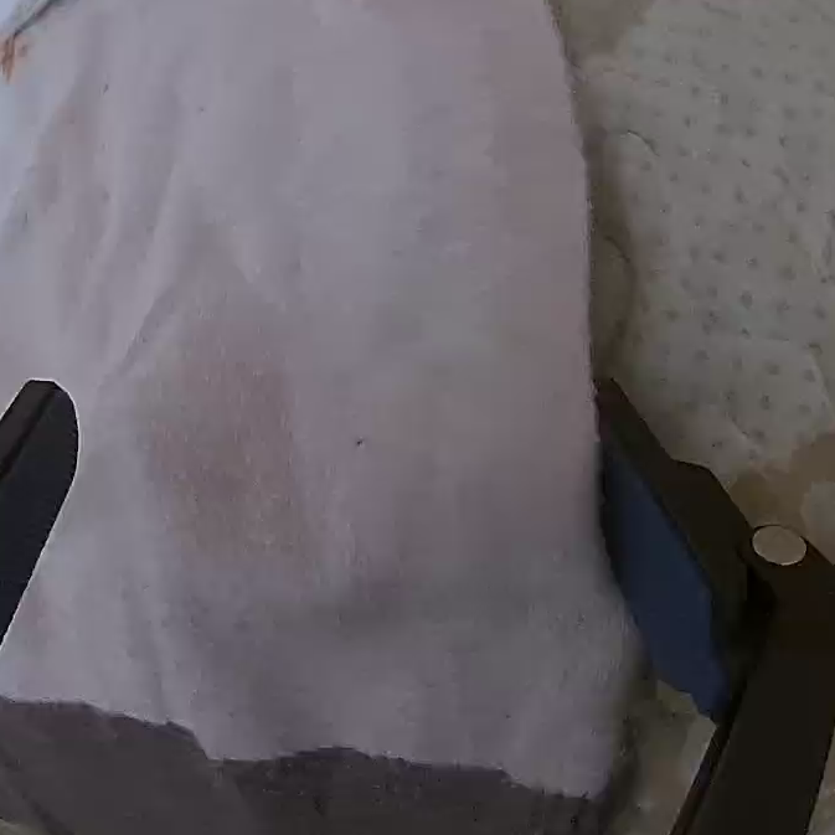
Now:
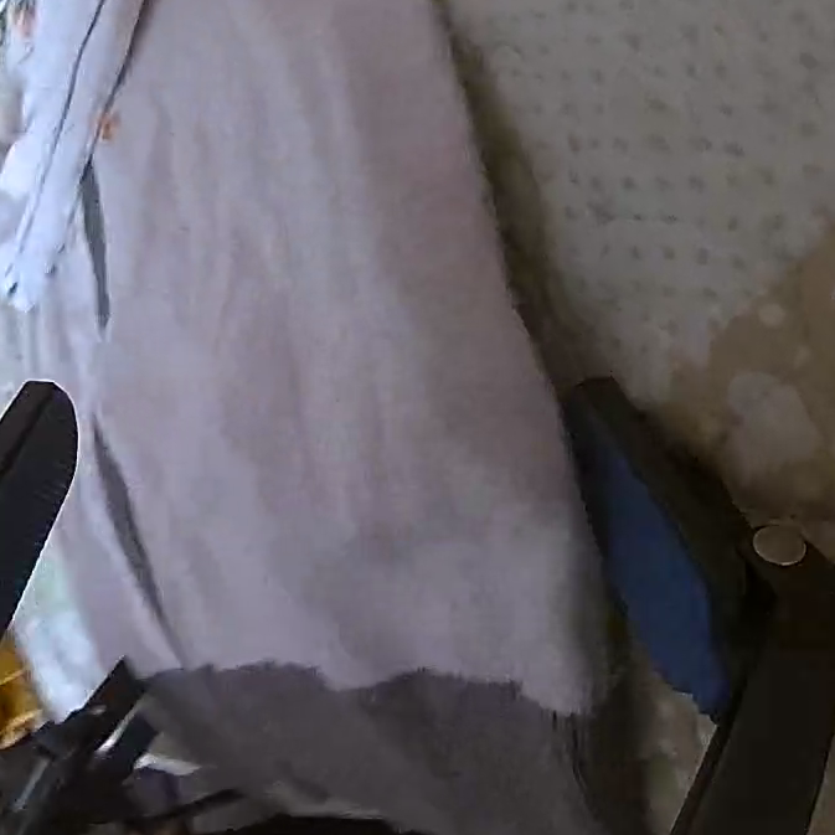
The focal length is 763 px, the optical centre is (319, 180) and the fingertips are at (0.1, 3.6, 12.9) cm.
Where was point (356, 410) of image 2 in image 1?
[389, 466]
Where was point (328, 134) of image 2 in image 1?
[411, 153]
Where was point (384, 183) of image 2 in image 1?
[480, 227]
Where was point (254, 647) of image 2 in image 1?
[76, 685]
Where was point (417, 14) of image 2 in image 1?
[551, 71]
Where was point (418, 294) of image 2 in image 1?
[513, 357]
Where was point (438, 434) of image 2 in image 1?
[504, 513]
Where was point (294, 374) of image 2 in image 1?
[278, 403]
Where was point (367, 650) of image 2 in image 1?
[280, 720]
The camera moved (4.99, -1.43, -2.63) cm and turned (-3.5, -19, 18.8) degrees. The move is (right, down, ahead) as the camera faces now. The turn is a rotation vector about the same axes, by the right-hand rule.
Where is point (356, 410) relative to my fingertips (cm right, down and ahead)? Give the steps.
Match in image 1: (389, 466)
Lens distortion: small
With the camera's turn undone = (389, 466) rotated by (3.5, 19, -18.8) degrees = (747, 358)
Shift in x = 747 - 356 = 391 px
Pixels from centre = 747 - 319 = 428 px
Depth = (focal length * move right - pixels from centre * move ahead) / shift = (763 * 4.99 - 428 * (-2.63)) / 391 = (3807.37 - (-1125.64)) / 391 = 4933.01 / 391 = 12.6 cm
Right of the camera = (x - centre x) * depth / focal length = (356 - 319) * 12.6 / 763 = 0.6 cm
Down from the camera = (y - centre y) * depth / focal length = (410 - 180) * 12.6 / 763 = 3.8 cm
Offset = (right, down, depth) - fingertips = (0.6, 3.8, 12.6) - (0.1, 3.6, 12.9) = (0.5, 0.2, -0.3) cm
Between the fingers? yes
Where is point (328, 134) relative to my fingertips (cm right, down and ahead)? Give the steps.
Match in image 1: (411, 153)
Lens distortion: small
With the camera's turn undone = (411, 153) rotated by (3.5, 19, -18.8) degrees = (661, 26)
Shift in x = 661 - 328 = 333 px
Pixels from centre = 661 - 319 = 342 px
Depth = (focal length * move right - pixels from centre * move ahead) / shift = (763 * 4.99 - 342 * (-2.63)) / 333 = (3807.37 - (-899.46)) / 333 = 4706.83 / 333 = 14.1 cm
Right of the camera = (x - centre x) * depth / focal length = (328 - 319) * 14.1 / 763 = 0.2 cm
Down from the camera = (y - centre y) * depth / focal length = (134 - 180) * 14.1 / 763 = -0.9 cm
Offset = (right, down, depth) - fingertips = (0.2, -0.9, 14.1) - (0.1, 3.6, 12.9) = (0.1, -4.5, 1.2) cm
Between the fingers? no
